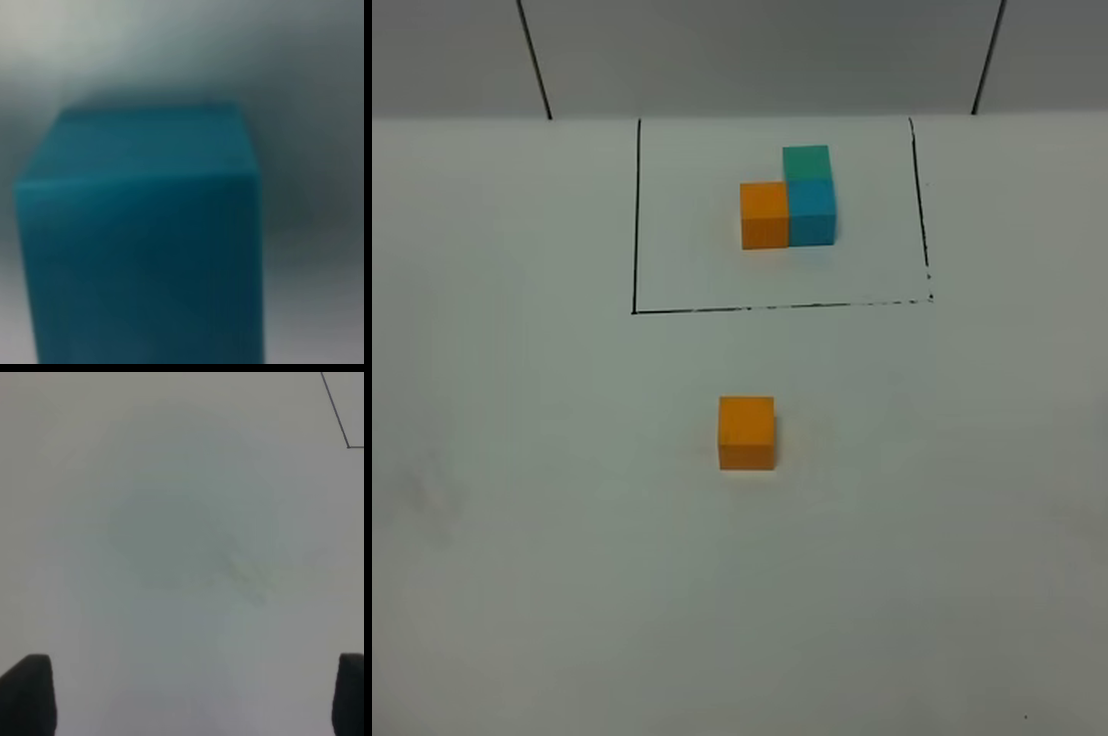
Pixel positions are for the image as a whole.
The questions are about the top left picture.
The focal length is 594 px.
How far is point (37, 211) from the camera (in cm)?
10.0
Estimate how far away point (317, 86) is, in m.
0.135
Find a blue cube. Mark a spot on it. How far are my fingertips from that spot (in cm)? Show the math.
Where the fingertips would meet: at (151, 278), depth ≈ 12.0 cm
Blue cube: at (142, 237), depth ≈ 10.2 cm
Forward = object depth - fingertip depth = 10.2 - 12.0 = -1.8 cm
Right of the fingertips ≈ -0.2 cm
Down from the fingertips ≈ -1.2 cm
Straight-line distance = √(forward² + right² + down²) = √((-1.8)² + (-0.2)² + (-1.2)²) = 2.2 cm
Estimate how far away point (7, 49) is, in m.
0.135
